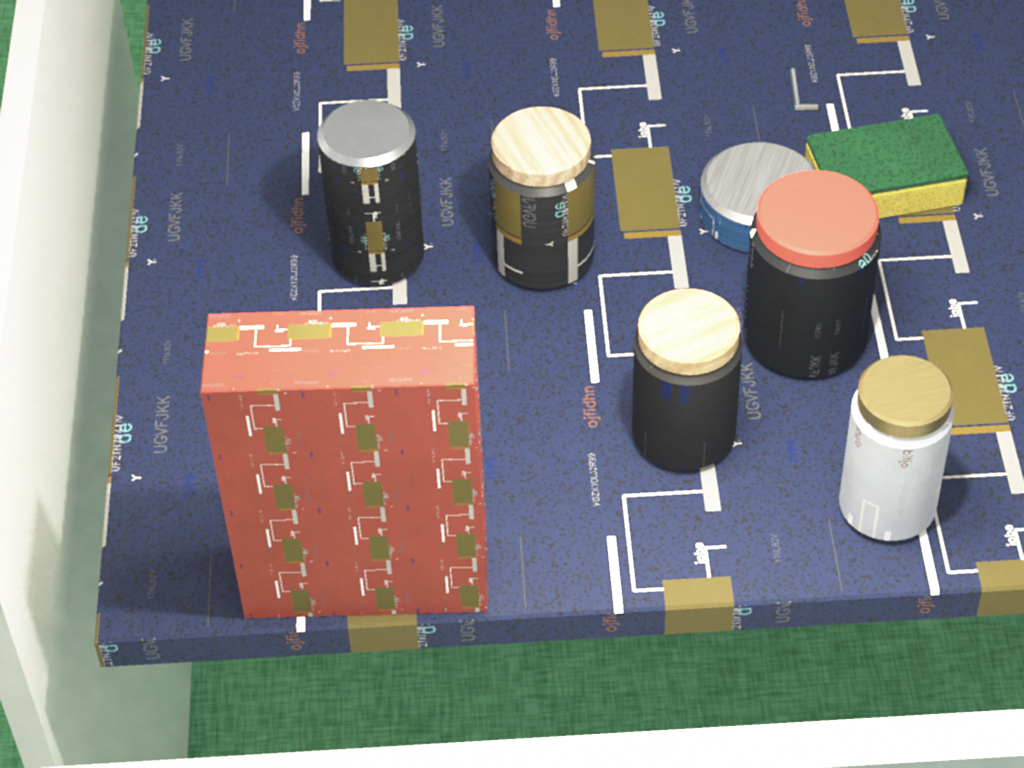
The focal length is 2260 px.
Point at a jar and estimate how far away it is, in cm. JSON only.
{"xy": [811, 273], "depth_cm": 144.4}
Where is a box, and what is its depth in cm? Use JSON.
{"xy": [349, 459], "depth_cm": 128.9}
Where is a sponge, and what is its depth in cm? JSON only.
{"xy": [896, 163], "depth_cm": 161.2}
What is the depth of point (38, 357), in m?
1.504
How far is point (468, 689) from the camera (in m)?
2.158
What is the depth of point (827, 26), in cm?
176.1
